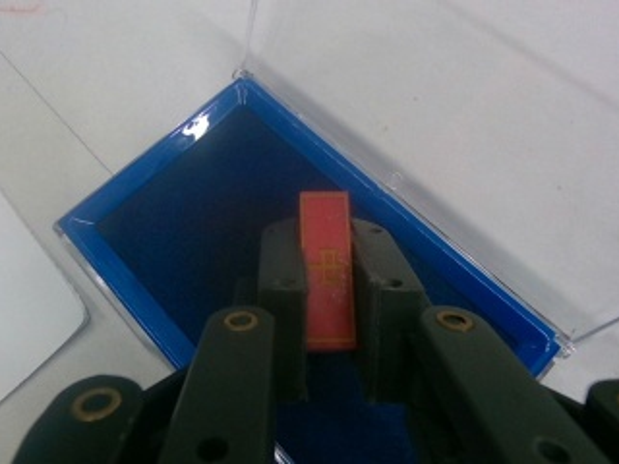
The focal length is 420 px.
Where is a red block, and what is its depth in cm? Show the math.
Position in the image: (325, 205)
Opposite edges: (324, 191), (330, 349)
Apparent span = √((330 - 324)² + (349 - 191)²) = 158 px
True span ≈ 3.5 cm
Distance from the camera = focal length · true span / apparent span = 420 · 3.5 / 158 = 9.3 cm
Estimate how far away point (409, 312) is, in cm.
7.5
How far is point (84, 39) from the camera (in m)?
0.18
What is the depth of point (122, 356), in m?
0.14
